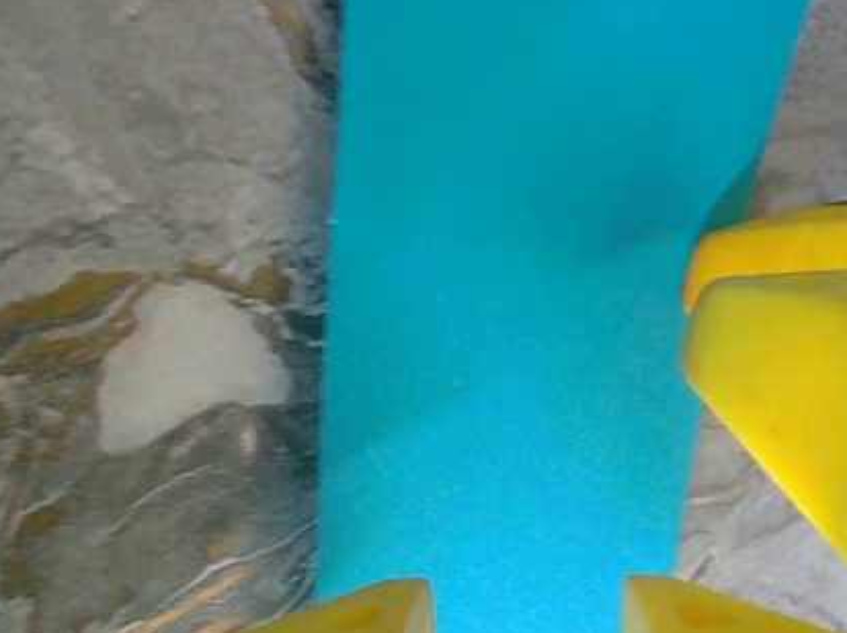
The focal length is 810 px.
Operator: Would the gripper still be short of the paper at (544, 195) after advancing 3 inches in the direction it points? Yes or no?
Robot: No
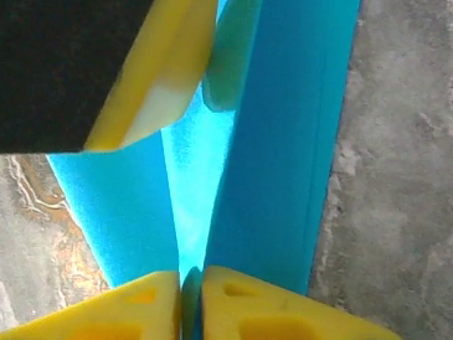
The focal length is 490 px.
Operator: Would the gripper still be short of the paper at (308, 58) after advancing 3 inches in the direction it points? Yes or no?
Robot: No
